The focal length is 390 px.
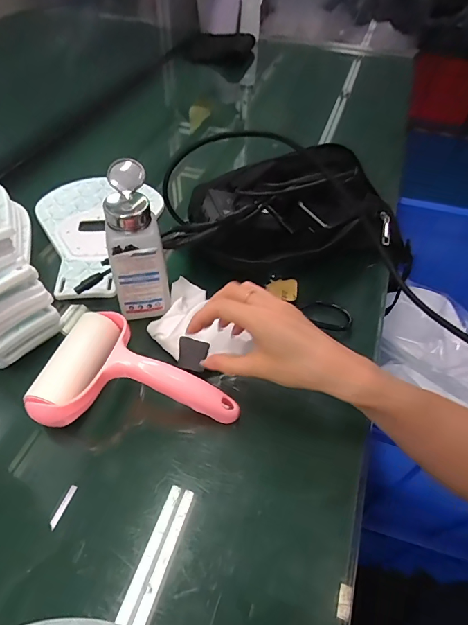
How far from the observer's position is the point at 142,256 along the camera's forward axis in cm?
36.9

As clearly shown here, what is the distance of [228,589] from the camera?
0.262 meters

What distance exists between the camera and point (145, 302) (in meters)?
0.410

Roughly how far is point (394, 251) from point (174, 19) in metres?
1.047

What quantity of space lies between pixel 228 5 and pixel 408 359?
3.209ft

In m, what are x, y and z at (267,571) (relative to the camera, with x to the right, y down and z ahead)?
(0.025, 0.192, 0.270)

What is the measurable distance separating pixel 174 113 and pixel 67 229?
3.390 ft

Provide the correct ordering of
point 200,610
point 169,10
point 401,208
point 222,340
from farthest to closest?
point 169,10
point 401,208
point 222,340
point 200,610

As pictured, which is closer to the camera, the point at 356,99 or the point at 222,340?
the point at 222,340

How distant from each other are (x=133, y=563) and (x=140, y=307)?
24.0 cm

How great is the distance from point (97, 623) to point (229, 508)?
0.118 metres

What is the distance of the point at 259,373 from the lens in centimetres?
31.5

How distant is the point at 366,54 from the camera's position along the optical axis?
1.188m

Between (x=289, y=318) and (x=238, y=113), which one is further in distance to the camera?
(x=238, y=113)

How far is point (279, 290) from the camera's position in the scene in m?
0.466

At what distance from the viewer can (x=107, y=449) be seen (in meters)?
0.347

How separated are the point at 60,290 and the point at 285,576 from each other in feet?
1.228

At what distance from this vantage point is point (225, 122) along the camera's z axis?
1.358 meters

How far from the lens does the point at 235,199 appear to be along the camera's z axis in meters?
0.475

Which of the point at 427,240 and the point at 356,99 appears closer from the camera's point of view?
the point at 427,240

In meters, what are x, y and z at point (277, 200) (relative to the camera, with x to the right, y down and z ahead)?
(0.052, -0.132, 0.479)

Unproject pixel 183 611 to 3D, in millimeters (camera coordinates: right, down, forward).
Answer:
(-36, 208, 251)

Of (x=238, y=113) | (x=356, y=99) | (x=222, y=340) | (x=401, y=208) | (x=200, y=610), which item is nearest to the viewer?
(x=200, y=610)
